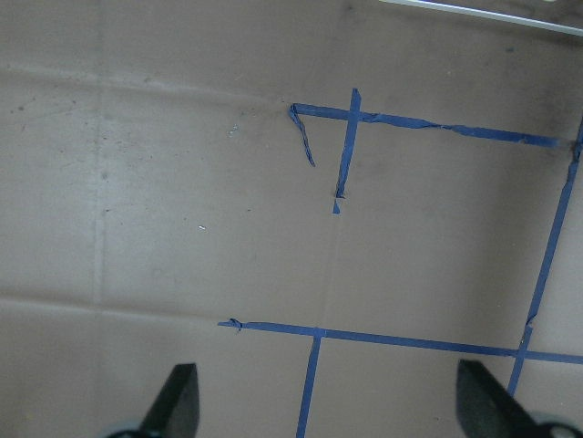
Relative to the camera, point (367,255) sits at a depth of 46 cm.
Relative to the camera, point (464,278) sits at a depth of 47 cm.
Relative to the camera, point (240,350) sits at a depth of 48 cm.
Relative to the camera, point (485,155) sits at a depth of 44 cm.
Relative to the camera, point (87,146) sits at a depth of 43 cm.
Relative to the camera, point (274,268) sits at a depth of 46 cm.
